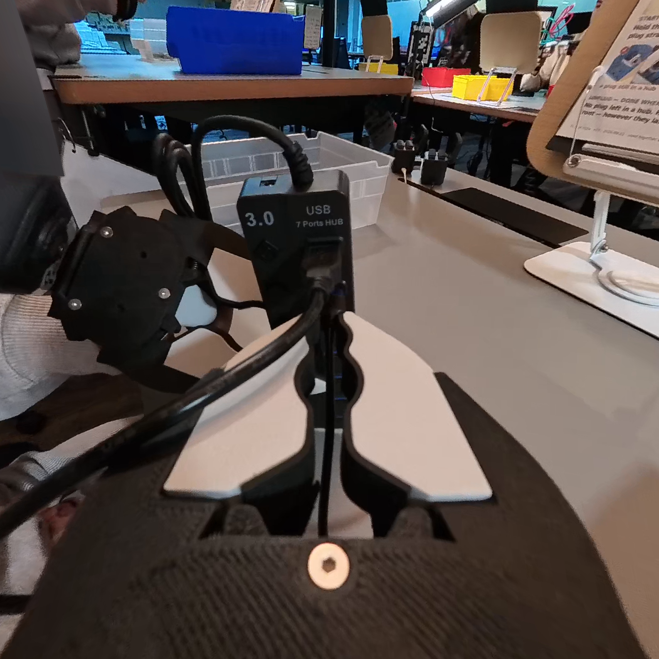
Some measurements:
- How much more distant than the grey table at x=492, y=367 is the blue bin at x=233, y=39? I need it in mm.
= 399
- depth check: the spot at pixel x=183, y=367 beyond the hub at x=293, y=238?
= Yes
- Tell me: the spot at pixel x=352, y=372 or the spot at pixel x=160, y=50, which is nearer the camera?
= spot at pixel x=352, y=372
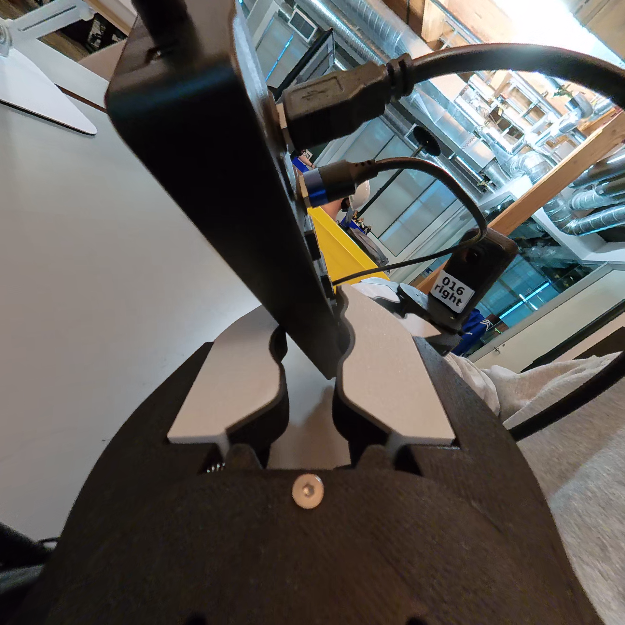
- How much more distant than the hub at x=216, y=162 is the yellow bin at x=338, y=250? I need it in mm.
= 375
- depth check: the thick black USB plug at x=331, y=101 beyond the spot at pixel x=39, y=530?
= No
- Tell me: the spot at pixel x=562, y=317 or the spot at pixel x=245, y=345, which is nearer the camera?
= spot at pixel x=245, y=345
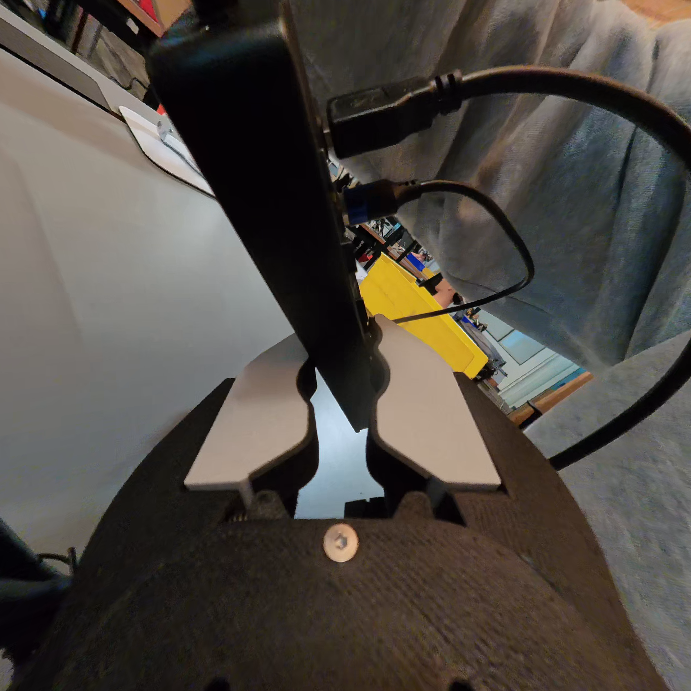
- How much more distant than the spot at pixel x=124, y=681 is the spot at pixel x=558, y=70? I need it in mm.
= 28
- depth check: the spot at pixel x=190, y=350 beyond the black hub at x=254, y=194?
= Yes
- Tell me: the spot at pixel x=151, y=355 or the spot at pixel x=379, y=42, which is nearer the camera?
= spot at pixel x=379, y=42
